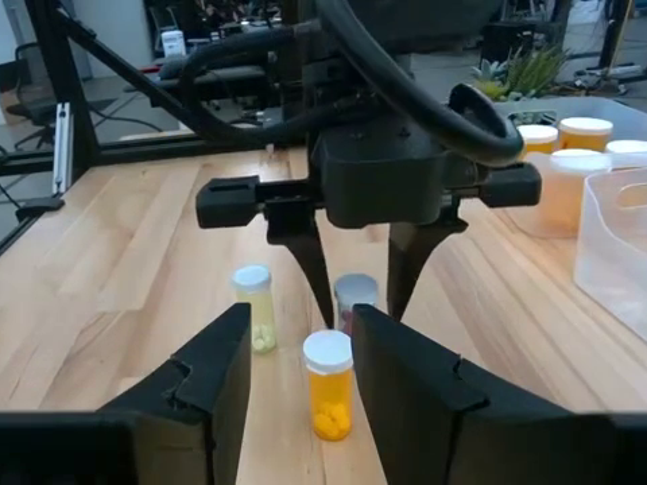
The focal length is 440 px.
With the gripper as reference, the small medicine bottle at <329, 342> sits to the right.
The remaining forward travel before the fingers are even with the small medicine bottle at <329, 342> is 9.8cm.
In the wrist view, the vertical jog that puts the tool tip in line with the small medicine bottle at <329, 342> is 7.2cm down.
